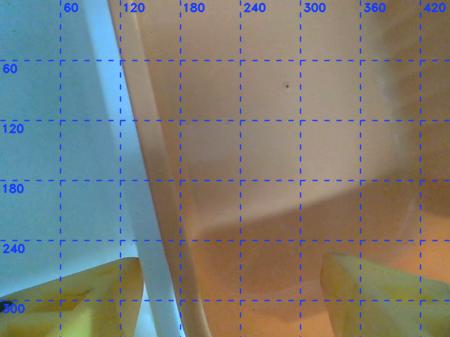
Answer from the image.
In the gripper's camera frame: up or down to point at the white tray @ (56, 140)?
up
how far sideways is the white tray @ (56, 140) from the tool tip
left by 7.2 centimeters
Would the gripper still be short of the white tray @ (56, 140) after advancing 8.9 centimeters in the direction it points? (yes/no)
no
